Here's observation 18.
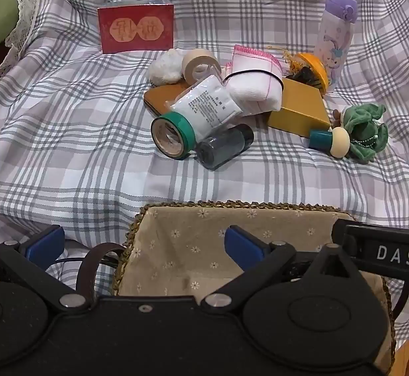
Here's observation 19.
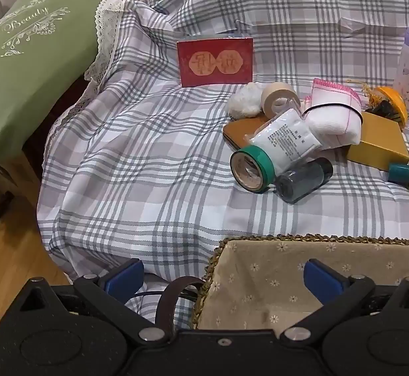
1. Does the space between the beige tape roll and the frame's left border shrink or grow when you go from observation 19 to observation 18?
shrink
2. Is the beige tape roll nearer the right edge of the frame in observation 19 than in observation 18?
yes
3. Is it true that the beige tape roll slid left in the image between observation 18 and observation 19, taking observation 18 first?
no
